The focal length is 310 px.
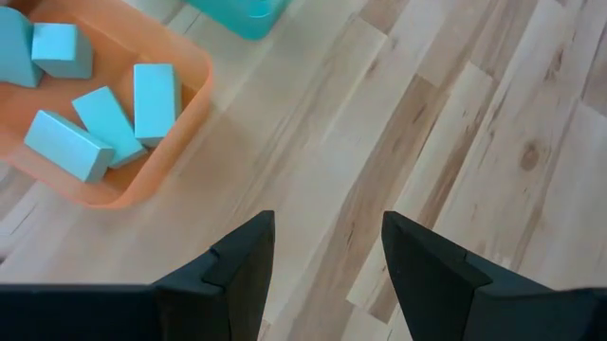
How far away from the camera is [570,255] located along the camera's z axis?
0.310 meters

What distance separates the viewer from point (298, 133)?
0.929 feet

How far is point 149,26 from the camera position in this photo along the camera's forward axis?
22.1 centimetres

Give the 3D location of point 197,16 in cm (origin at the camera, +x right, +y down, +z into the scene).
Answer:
(-10.1, -14.7, 28.5)

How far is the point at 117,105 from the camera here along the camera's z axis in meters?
0.242

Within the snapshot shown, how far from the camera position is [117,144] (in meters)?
0.238

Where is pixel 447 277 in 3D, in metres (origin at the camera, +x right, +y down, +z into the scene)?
(0.031, 0.023, 0.067)

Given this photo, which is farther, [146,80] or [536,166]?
[536,166]

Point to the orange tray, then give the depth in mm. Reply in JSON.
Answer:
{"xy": [162, 151], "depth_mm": 205}

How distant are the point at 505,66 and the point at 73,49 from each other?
0.412 metres

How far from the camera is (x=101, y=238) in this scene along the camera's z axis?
0.791 ft

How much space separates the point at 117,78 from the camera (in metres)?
0.263

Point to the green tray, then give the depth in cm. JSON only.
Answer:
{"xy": [241, 14], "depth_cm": 25.5}

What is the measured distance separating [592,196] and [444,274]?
37.8 cm

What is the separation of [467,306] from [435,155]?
26.4 centimetres

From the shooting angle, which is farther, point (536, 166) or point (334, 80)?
point (536, 166)

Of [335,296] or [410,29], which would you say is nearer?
[335,296]

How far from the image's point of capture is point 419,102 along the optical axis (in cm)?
31.0

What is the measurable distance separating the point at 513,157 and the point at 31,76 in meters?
0.445
